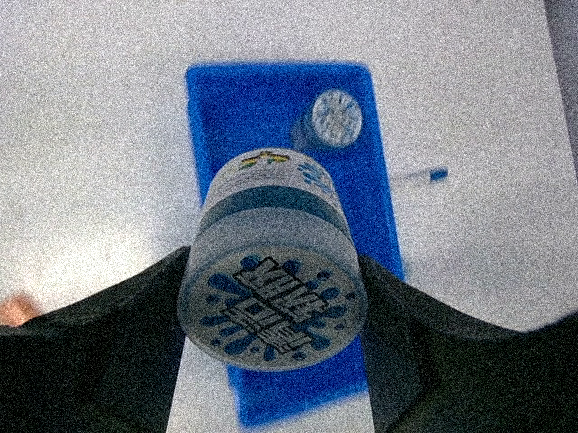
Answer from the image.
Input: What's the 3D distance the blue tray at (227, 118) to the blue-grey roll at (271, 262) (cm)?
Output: 34.5 cm
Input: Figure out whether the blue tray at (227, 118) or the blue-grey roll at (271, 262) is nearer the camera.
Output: the blue-grey roll
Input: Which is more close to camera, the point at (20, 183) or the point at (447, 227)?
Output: the point at (20, 183)
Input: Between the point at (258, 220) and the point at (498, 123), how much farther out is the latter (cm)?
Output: 44.0 cm
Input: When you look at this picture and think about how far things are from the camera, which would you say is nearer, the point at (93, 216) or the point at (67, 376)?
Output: the point at (67, 376)
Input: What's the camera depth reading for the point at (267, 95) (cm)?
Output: 41.2 cm
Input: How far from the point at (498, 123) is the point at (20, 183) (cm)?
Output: 64.0 cm
